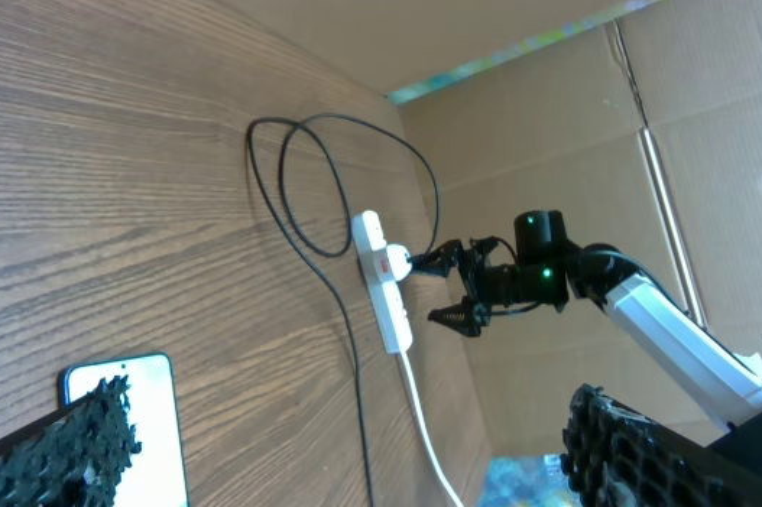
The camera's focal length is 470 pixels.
fingertips to the phone at (155, 470) = 10.4 inches
